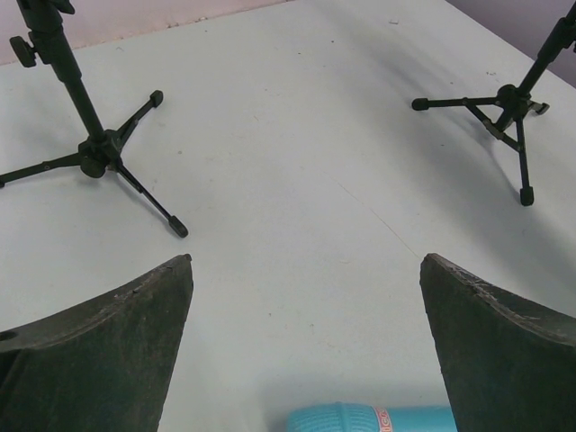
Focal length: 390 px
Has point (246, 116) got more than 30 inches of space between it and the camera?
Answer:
Nope.
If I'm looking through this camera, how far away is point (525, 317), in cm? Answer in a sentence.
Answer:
The estimated depth of point (525, 317) from the camera is 8.2 centimeters.
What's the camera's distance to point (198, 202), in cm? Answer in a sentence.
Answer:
The estimated depth of point (198, 202) from the camera is 40.9 centimeters.
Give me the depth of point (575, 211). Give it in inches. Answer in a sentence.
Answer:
The estimated depth of point (575, 211) from the camera is 17.0 inches.
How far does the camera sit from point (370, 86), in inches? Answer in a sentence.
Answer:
In camera coordinates, point (370, 86) has a depth of 21.3 inches.
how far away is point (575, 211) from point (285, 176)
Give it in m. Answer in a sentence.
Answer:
The direct distance between point (285, 176) and point (575, 211) works out to 0.341 meters.
